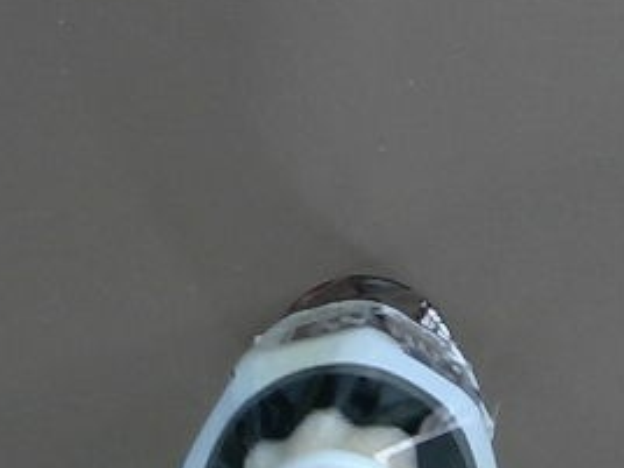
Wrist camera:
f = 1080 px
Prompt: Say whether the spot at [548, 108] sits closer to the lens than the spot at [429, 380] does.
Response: No

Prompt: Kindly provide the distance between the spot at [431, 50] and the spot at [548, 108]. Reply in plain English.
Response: The distance of the spot at [431, 50] from the spot at [548, 108] is about 0.045 metres.

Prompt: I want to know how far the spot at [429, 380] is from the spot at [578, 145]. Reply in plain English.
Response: The distance of the spot at [429, 380] from the spot at [578, 145] is about 0.184 metres.

